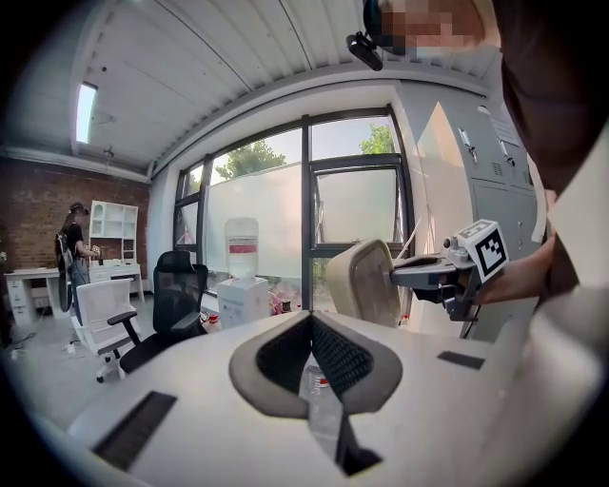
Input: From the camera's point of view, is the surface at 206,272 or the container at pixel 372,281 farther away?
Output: the surface at 206,272
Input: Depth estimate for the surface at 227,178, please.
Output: 1.84 metres
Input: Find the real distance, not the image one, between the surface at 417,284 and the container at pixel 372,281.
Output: 0.08 metres
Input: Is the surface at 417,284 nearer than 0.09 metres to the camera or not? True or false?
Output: false
